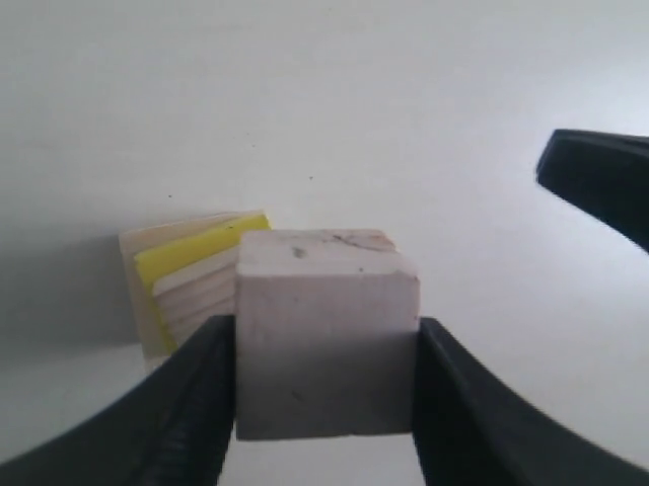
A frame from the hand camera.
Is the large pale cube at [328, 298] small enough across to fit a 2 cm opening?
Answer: No.
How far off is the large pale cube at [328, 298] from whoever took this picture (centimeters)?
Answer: 10.4 cm.
